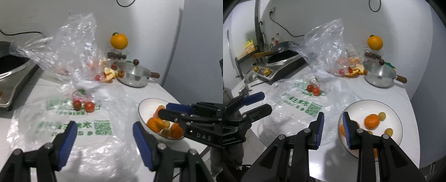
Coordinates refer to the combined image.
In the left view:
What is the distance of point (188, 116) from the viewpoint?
134 millimetres

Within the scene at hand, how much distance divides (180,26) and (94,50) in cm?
82.9

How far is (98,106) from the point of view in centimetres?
33.6

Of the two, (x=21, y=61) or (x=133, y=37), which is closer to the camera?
(x=21, y=61)

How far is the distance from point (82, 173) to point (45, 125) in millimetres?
147

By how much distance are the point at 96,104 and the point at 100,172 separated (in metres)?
0.198

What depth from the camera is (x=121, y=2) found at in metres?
0.545

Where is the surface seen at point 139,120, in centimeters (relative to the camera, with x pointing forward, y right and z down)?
(29.4, 7.6, 7.8)

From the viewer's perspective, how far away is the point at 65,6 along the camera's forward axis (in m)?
0.464

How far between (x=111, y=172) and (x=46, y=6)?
29.77 inches

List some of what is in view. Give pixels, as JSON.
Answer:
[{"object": "induction cooker", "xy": [2, 88]}]

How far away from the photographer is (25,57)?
33.4 cm

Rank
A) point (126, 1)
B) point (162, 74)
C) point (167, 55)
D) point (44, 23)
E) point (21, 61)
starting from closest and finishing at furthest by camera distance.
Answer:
point (21, 61) → point (44, 23) → point (126, 1) → point (167, 55) → point (162, 74)

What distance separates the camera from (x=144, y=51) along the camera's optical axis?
0.783 meters

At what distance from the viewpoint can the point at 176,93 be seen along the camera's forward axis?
64.4 cm

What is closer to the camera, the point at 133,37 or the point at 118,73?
the point at 118,73

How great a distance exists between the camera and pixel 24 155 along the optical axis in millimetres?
57

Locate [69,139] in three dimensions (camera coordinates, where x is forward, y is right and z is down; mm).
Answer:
(89, -37, 43)
